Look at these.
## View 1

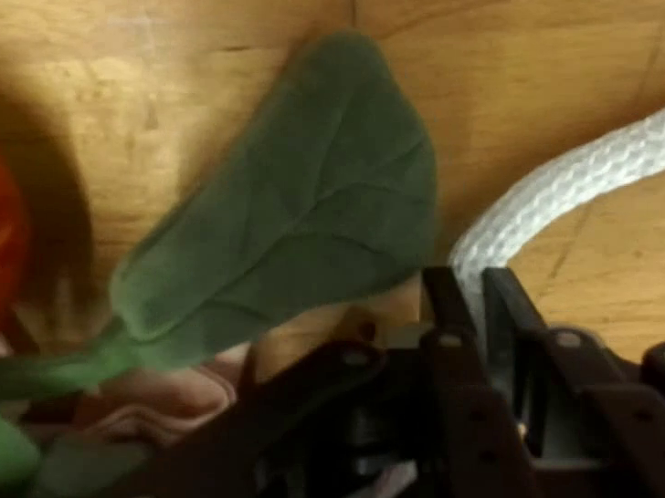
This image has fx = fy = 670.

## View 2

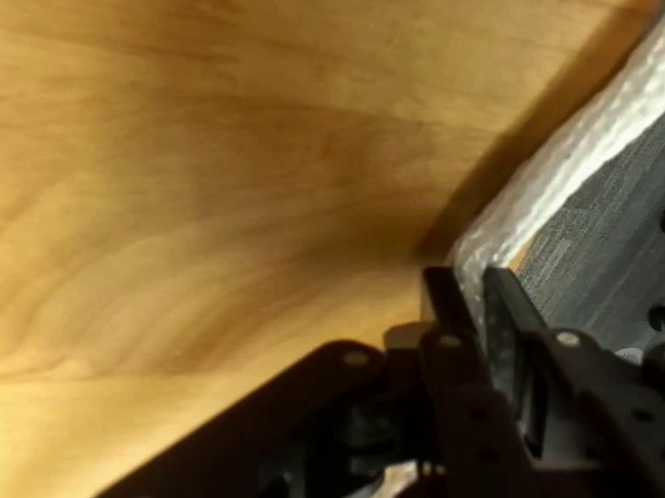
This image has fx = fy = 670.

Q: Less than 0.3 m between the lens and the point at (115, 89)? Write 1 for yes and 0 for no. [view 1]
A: 1
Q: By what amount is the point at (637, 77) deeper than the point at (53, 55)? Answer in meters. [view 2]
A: 0.037 m.
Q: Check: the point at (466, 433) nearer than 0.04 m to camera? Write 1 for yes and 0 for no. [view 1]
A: 0
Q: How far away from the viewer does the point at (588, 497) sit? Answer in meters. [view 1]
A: 0.090 m.
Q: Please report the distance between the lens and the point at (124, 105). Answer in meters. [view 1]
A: 0.161 m.
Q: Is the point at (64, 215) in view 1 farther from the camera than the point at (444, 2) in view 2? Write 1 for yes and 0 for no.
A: 1
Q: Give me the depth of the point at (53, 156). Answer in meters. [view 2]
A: 0.126 m.
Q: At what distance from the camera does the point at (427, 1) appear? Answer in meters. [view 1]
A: 0.157 m.
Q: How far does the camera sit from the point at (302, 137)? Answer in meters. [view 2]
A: 0.140 m.
